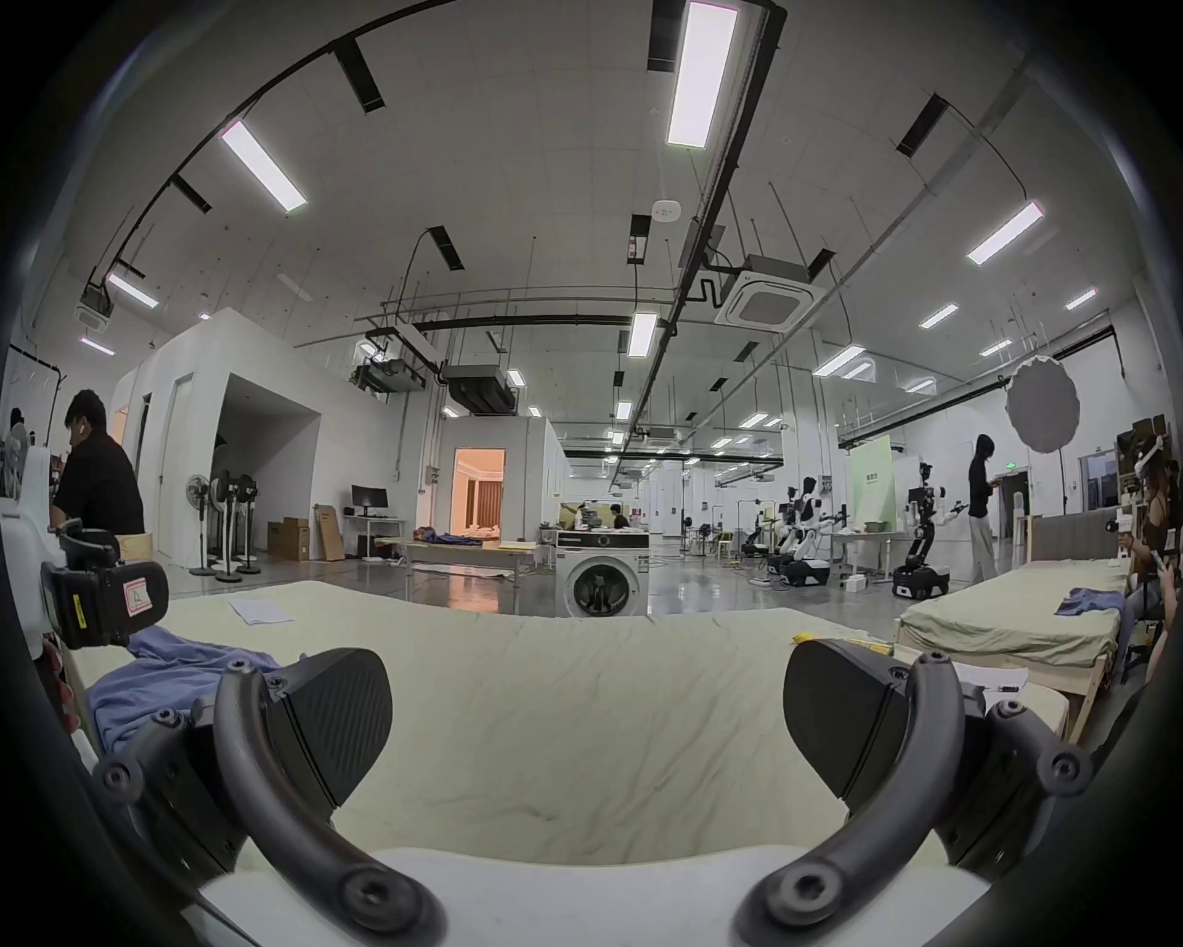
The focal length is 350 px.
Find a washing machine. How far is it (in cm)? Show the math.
Pixel: (601, 567)
Edge pixels: (555, 573), (648, 573)
Size in the image = 648 - 555 = 93 px
Actual size: about 58.3 cm
Distance = focal length * actual size / size in the image = 350 * 58.3 / 93 = 219.4 cm
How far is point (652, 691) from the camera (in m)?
0.598
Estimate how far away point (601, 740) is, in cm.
43.5
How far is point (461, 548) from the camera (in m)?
1.947
